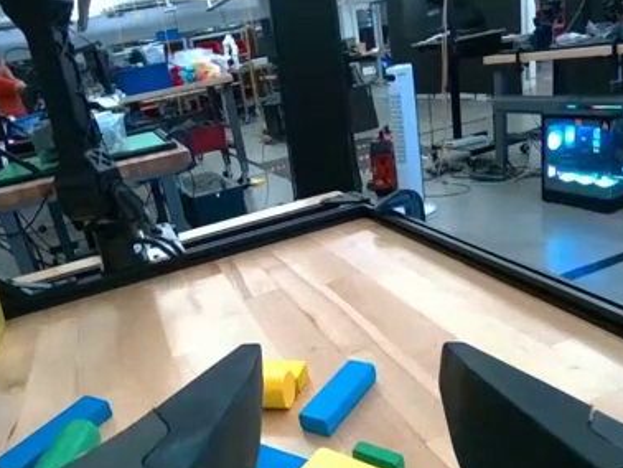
Which way should I push the green bar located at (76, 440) to get it closer to the blue block located at (337, 399): right or left, from the camera's view? right
Would the green bar get closer to the centre if the camera's view shifted left? yes
